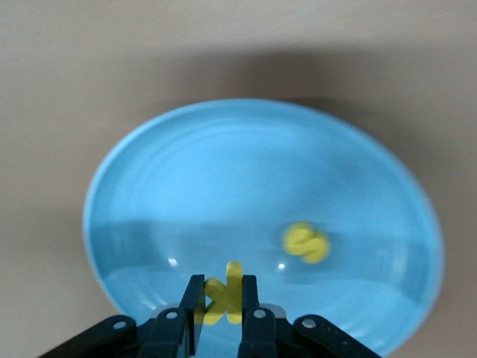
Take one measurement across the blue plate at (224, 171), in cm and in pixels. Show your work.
Physical size ≈ 20.8 cm
Edge pixels: (87, 197), (443, 243)
Size in the image = √((443 - 87)² + (243 - 197)²) = 359 px
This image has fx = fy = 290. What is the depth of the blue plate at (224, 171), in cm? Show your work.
Depth = focal length · physical size / size in the image = 290 · 20.8 / 359 = 16.8 cm
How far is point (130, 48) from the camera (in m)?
0.147
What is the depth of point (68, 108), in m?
0.166
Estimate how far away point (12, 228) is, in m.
0.213
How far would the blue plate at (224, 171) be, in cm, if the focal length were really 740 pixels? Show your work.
Depth = focal length · physical size / size in the image = 740 · 20.8 / 359 = 42.9 cm
